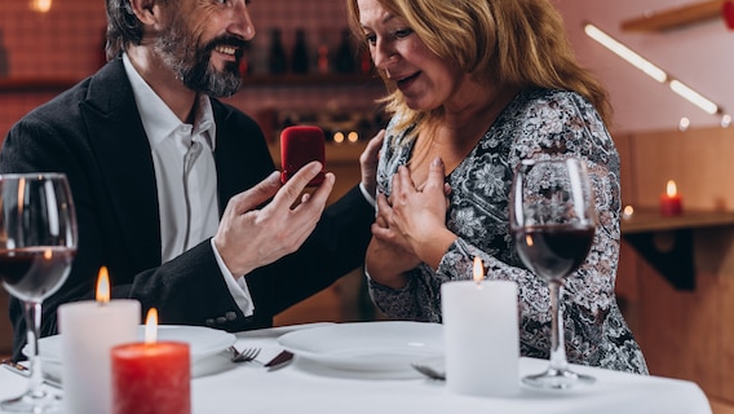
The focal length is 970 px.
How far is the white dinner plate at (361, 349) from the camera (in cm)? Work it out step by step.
Edge pixels: (280, 346), (444, 346)
Real size across the line of sight ≈ 19.5 cm
Size in the image = 444 − 280 = 164 px
Depth = focal length × real size ÷ size in the image = 970 × 19.5 ÷ 164 = 115.3 cm
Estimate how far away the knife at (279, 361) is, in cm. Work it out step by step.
Edge pixels: (269, 370), (291, 352)
Real size across the line of sight ≈ 3.4 cm
Size in the image = √((291 − 269)² + (370 − 352)²) = 28 px
Depth = focal length × real size ÷ size in the image = 970 × 3.4 ÷ 28 = 117.8 cm
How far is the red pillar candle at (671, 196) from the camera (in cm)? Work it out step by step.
Edge pixels: (671, 179), (671, 216)
Real size across the line of sight ≈ 12.7 cm
Size in the image = 216 − 179 = 37 px
Depth = focal length × real size ÷ size in the image = 970 × 12.7 ÷ 37 = 332.9 cm
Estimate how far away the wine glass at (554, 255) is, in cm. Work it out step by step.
Edge pixels: (553, 157), (553, 389)
Real size across the line of sight ≈ 24.3 cm
Size in the image = 389 − 157 = 232 px
Depth = focal length × real size ÷ size in the image = 970 × 24.3 ÷ 232 = 101.6 cm
